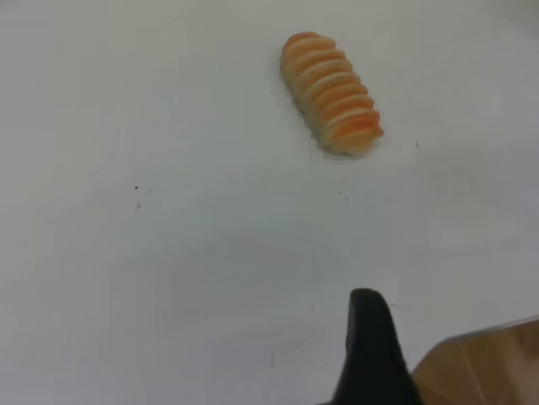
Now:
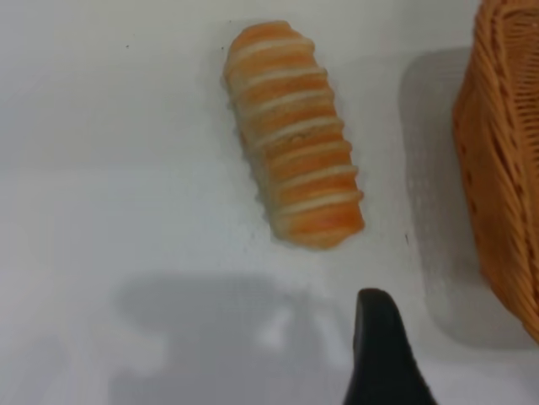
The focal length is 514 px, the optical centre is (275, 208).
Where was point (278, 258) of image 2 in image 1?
[329, 167]
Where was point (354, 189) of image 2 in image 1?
[371, 109]
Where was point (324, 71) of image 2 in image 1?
[342, 51]
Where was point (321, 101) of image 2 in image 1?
[341, 65]
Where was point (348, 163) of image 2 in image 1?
[364, 95]
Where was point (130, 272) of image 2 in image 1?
[235, 184]
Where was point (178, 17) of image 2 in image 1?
[248, 47]
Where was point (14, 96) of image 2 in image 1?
[157, 100]
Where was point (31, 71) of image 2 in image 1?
[165, 86]
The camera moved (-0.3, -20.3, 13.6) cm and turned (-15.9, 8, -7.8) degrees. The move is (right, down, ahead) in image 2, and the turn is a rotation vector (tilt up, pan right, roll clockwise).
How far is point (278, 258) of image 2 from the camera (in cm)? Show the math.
Match in image 1: (329, 167)
Lens distortion: small
Without the rotation = (329, 167) rotated by (15.9, -8, 7.8) degrees = (273, 21)
Disparity in y = 21 - 258 = -237 px
Pixels from centre = 21 - 208 = -187 px
Depth = (focal length * move down - pixels from centre * move ahead) / disparity = (514 * (-20.3) - (-187) * 13.6) / (-237) = (-10434.2 - (-2543.2)) / (-237) = -7891 / (-237) = 33.3 cm
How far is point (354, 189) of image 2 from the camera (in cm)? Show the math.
Match in image 1: (371, 109)
Lens distortion: small
Without the rotation = (371, 109) rotated by (15.9, -8, 7.8) degrees = (327, -37)
Disparity in y = -37 - 189 = -226 px
Pixels from centre = -37 - 208 = -245 px
Depth = (focal length * move down - pixels from centre * move ahead) / disparity = (514 * (-20.3) - (-245) * 13.6) / (-226) = (-10434.2 - (-3332)) / (-226) = -7102.2 / (-226) = 31.4 cm
